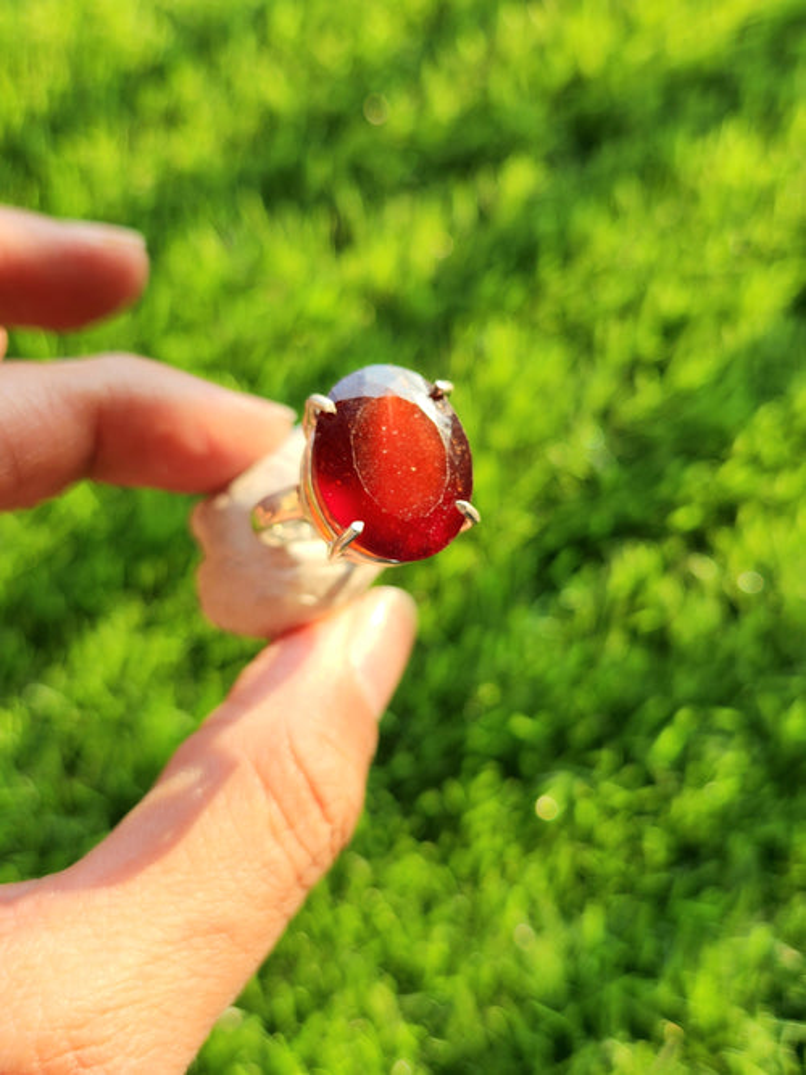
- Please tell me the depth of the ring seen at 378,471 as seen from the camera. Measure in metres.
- 0.169 m
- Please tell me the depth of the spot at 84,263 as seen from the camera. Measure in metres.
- 0.240 m
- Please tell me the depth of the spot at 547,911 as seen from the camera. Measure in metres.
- 0.213 m
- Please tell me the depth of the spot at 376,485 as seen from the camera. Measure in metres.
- 0.168 m
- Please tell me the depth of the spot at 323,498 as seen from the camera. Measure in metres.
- 0.171 m
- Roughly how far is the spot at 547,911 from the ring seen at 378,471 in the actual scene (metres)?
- 0.074 m
